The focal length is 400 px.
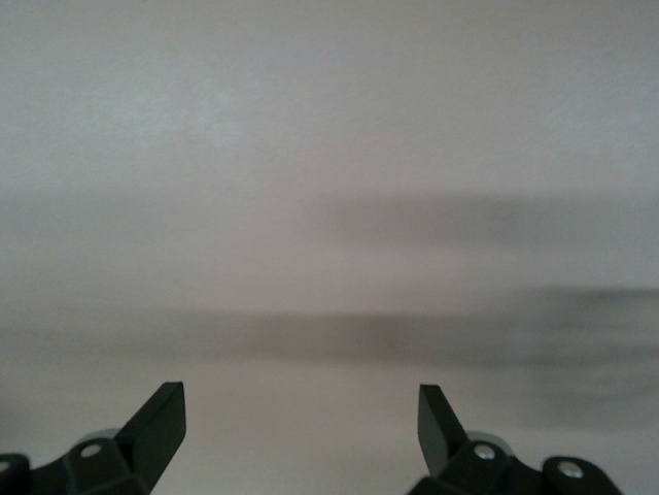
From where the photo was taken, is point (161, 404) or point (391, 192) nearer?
point (161, 404)

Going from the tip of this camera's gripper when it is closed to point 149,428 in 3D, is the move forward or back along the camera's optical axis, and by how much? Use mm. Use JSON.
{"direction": "back", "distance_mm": 43}

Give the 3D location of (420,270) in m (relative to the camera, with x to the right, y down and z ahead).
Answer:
(0.057, 0.014, 0.258)

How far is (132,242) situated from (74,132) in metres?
0.078

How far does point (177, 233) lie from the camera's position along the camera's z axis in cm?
26.3

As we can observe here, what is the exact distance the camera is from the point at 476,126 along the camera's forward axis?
0.238m

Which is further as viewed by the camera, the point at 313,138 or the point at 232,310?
the point at 232,310

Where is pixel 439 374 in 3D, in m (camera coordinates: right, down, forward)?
(0.073, 0.086, 0.272)

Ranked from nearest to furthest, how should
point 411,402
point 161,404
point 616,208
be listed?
1. point 161,404
2. point 616,208
3. point 411,402

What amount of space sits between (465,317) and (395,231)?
7.4 centimetres

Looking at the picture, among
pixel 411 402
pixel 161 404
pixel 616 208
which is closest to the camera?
pixel 161 404

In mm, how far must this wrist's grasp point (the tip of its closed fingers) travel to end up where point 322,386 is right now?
122

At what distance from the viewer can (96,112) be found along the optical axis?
9.85 inches

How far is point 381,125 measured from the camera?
0.792 feet

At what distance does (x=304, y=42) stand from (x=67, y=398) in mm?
302

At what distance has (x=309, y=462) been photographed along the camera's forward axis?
0.964 ft

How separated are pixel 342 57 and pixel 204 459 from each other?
298mm

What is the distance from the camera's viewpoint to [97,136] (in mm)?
253

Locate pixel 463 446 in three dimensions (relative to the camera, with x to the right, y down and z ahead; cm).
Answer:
(3.6, 5.4, 10.9)

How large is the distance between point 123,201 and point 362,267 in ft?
0.537

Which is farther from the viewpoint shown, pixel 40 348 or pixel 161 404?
pixel 40 348

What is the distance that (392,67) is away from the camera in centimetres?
23.4

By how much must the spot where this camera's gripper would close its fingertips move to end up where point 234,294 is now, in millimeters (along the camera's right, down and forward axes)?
(-55, -29, 106)

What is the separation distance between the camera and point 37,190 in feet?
0.863

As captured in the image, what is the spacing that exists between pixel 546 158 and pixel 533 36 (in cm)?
7.0

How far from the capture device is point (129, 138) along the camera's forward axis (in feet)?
0.828

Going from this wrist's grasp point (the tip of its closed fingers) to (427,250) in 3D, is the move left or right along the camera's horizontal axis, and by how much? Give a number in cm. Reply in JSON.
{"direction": "right", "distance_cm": 7.2}
